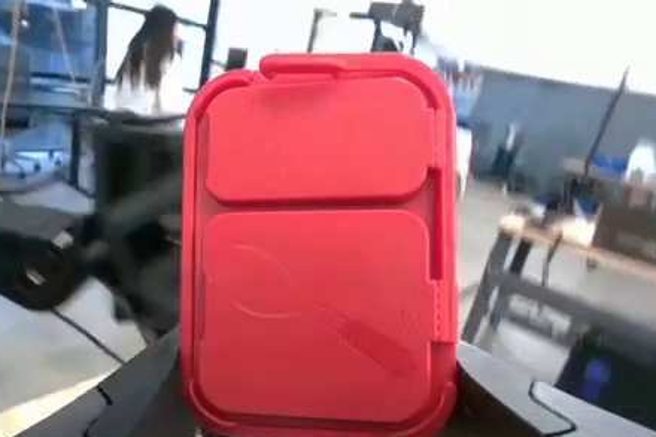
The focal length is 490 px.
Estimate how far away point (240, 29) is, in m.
4.062
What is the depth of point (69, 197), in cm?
408.1
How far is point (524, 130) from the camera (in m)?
4.011
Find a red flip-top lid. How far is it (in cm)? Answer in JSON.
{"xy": [319, 327], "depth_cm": 8.1}
